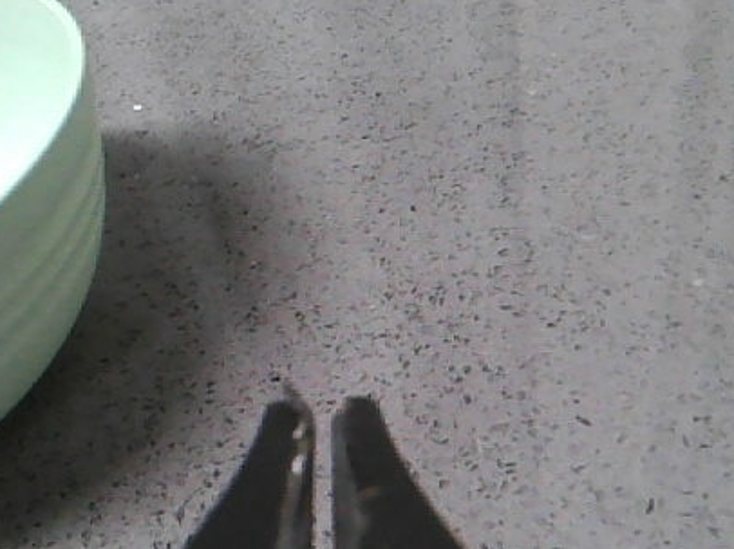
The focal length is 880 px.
- depth reading for the surface at <644, 474>: 23.0 centimeters
- depth reading for the surface at <543, 320>: 27.1 centimeters
- depth reading for the surface at <102, 71>: 42.7 centimeters
- depth reading for the surface at <592, 42>: 37.8 centimeters
- depth reading for the surface at <445, 372>: 26.2 centimeters
- depth reading for the surface at <38, 353>: 23.2 centimeters
- the surface at <161, 376> camera range: 27.6 centimeters
